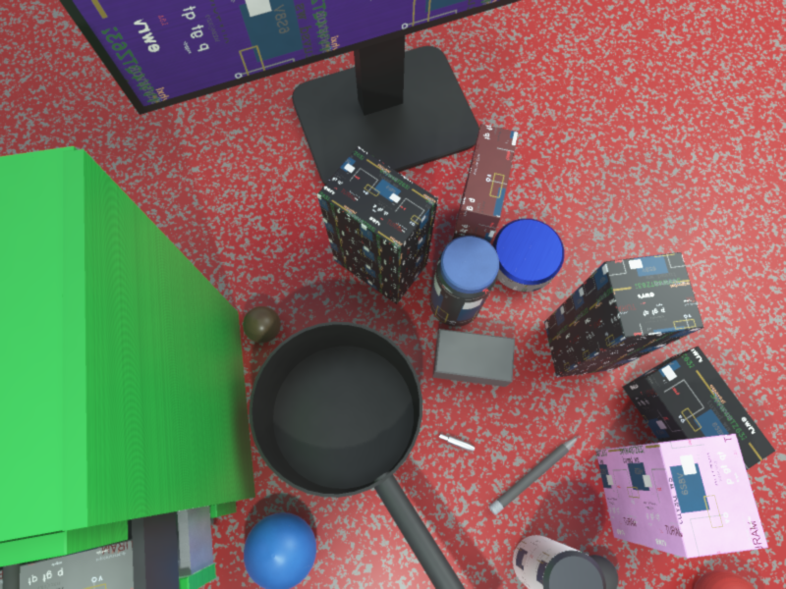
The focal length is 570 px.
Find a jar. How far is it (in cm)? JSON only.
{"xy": [463, 280], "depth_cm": 54.9}
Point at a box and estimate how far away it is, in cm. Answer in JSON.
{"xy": [378, 223], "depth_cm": 52.7}
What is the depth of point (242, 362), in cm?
66.3
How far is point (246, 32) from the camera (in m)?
0.548
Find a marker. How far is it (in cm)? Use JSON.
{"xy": [532, 476], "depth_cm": 61.9}
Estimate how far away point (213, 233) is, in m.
0.716
